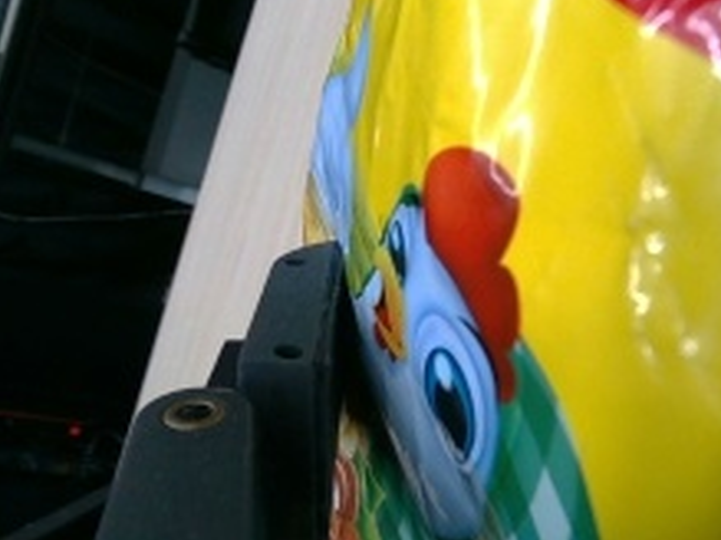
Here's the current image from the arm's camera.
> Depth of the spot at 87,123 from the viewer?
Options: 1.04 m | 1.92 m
1.92 m
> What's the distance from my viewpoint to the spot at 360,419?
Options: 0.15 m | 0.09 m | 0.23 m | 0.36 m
0.09 m
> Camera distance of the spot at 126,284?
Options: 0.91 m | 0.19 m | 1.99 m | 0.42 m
1.99 m
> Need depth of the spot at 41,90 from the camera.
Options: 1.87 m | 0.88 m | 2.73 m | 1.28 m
1.87 m
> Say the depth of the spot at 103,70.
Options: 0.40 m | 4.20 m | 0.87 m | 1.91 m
1.91 m
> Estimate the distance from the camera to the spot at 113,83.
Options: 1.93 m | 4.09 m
1.93 m
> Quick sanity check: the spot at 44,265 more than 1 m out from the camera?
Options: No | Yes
Yes
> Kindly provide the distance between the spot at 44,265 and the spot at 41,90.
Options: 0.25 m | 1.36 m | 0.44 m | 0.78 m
0.44 m
